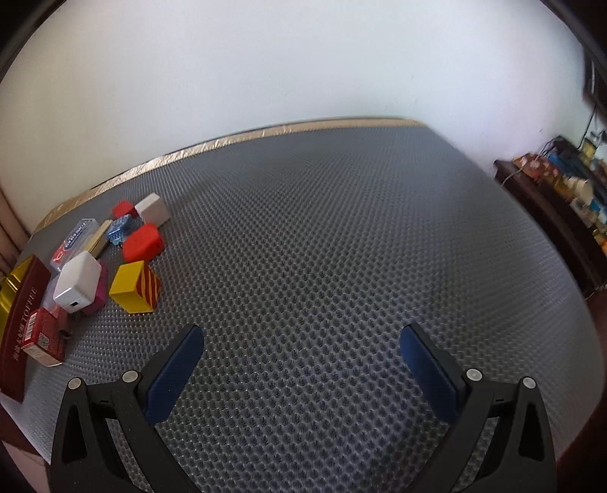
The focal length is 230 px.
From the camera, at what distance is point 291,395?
119 millimetres

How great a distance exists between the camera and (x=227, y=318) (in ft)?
0.516

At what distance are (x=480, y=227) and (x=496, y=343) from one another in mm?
129

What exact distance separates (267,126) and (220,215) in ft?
0.971

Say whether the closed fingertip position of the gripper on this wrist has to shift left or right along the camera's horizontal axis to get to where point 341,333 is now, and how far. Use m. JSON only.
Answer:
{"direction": "right", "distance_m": 0.022}

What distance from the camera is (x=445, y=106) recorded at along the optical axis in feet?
1.276

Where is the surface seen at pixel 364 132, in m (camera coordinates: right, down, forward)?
(0.102, -0.216, 0.349)

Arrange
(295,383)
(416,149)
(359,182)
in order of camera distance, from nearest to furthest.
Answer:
(295,383)
(359,182)
(416,149)

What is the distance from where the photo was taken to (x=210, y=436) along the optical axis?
10.1 cm

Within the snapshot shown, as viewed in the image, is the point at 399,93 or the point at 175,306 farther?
the point at 399,93

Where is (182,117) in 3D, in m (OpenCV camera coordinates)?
(-0.252, -0.295, 0.375)

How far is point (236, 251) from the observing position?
7.83 inches

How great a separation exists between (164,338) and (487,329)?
242 millimetres

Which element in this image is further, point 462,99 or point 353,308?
point 462,99

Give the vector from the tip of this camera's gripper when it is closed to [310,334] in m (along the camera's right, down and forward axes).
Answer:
(0.003, 0.011, 0.016)

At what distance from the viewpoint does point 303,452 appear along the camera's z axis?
95 mm

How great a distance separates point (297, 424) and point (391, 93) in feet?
1.819

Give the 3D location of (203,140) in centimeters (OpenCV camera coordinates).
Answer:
(-21.6, -25.3, 42.3)

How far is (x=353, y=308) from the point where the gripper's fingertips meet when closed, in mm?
40

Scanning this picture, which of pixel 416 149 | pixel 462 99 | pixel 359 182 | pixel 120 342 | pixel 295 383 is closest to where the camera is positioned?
pixel 295 383

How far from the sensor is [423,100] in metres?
0.386

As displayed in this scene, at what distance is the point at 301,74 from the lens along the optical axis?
0.349 meters

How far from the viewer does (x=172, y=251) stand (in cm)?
20.9

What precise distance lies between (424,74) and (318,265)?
1.653 feet

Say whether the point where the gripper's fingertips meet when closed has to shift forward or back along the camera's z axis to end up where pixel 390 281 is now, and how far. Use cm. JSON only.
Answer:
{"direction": "forward", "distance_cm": 3.5}

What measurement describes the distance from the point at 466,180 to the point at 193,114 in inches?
19.81

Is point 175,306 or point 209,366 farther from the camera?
point 175,306
